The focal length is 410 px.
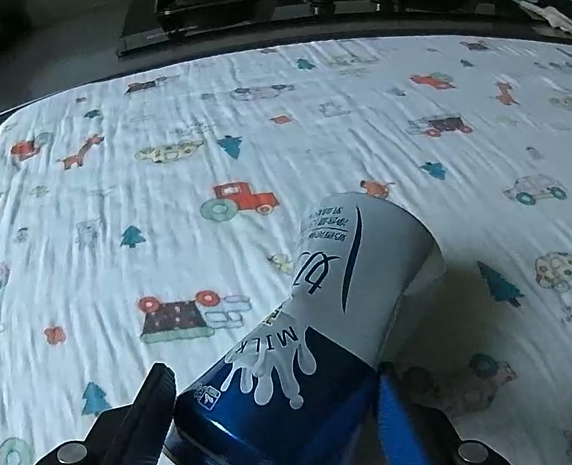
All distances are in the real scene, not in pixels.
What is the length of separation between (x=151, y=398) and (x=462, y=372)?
0.134 meters

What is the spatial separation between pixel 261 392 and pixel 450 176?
20.7 cm

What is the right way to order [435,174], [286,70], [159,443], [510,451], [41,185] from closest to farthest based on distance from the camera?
[159,443]
[510,451]
[435,174]
[41,185]
[286,70]

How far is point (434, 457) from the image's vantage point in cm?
7.3

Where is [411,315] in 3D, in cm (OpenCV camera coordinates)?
(4.3, 2.8, 13.4)

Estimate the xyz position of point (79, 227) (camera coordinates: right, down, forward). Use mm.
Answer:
(-132, -5, 243)

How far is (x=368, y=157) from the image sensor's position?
27.0cm

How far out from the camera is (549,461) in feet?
0.426

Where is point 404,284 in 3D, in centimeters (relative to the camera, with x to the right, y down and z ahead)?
(3.8, 1.7, 13.0)

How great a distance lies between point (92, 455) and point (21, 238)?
0.736 ft

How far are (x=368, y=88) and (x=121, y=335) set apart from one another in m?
0.278

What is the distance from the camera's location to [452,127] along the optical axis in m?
0.294

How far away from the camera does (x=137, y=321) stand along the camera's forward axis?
7.61 inches

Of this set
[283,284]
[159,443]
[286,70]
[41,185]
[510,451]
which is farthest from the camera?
[286,70]

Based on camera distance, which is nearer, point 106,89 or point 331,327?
point 331,327

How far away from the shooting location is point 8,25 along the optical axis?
732 millimetres

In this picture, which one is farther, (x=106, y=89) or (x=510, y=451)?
(x=106, y=89)

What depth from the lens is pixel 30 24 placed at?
2.481ft

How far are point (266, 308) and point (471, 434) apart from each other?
11.1cm

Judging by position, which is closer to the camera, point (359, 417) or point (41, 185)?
point (359, 417)

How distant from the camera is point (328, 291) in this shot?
116 mm

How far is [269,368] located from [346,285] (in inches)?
1.32

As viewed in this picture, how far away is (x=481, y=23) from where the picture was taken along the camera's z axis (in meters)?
0.548
